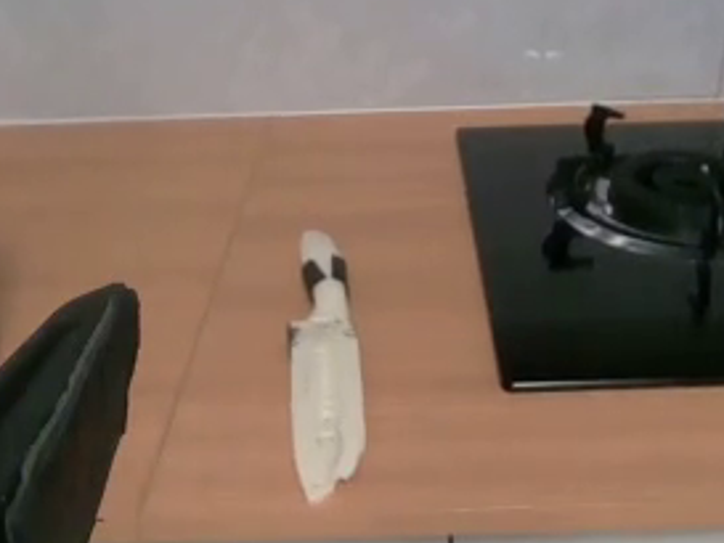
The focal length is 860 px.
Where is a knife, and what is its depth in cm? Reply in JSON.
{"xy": [330, 425], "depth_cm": 45.6}
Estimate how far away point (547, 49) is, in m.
0.896
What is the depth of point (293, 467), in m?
0.446
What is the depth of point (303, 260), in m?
0.599
